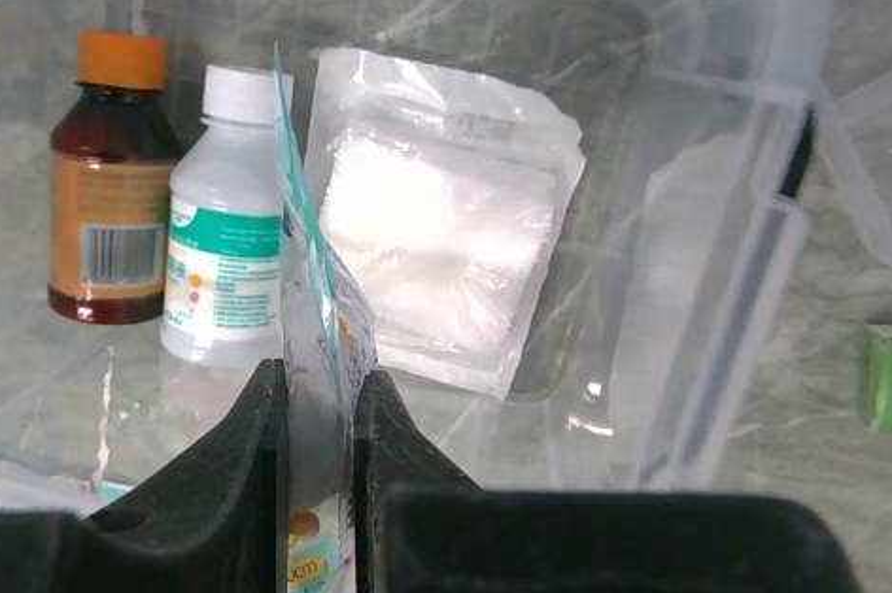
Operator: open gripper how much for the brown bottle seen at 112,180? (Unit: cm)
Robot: Roughly 3.8 cm.
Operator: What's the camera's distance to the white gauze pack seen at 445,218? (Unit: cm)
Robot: The white gauze pack seen at 445,218 sits about 25.4 cm away.
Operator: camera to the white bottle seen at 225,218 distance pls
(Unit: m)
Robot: 0.239 m, roughly.
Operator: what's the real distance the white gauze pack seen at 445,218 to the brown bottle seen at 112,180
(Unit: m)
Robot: Roughly 0.112 m in a straight line.
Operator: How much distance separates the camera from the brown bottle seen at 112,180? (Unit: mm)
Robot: It's 246 mm away.
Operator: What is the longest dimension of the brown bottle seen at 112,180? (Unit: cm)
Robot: 9.8 cm or so.
